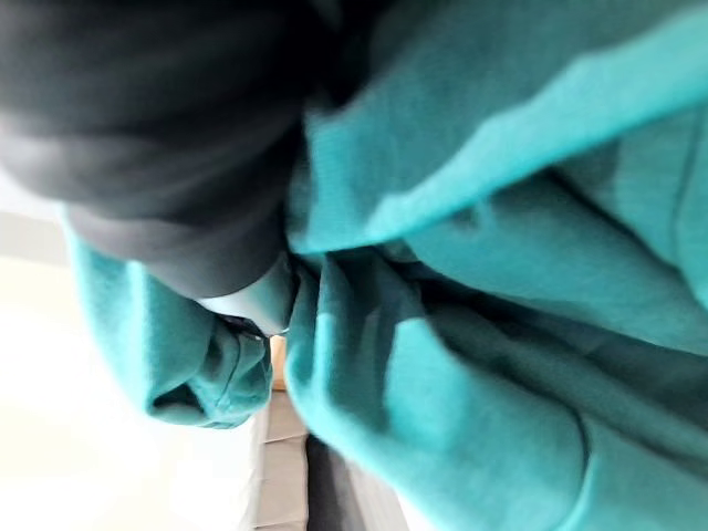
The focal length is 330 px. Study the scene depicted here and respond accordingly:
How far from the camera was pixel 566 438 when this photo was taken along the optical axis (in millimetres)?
63

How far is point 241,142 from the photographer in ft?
0.17

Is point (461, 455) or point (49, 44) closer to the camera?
point (49, 44)

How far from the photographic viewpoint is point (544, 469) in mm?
61

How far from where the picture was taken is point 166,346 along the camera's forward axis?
3.05 inches

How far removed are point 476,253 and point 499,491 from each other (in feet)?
0.15

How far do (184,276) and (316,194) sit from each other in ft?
0.10

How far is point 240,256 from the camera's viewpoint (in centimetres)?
6.7

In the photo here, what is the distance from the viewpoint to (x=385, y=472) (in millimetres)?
66

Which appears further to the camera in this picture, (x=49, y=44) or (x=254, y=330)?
(x=254, y=330)

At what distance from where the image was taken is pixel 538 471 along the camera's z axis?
0.201 feet

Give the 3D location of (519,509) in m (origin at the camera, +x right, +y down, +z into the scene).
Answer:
(0.032, 0.043, 0.062)

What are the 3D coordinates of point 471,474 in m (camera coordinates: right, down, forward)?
(0.024, 0.037, 0.064)

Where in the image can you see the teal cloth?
[499,331]

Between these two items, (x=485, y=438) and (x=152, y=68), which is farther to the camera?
(x=485, y=438)

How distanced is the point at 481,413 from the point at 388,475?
22 millimetres

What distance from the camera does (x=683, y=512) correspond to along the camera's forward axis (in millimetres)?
60

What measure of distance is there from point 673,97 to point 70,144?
76mm
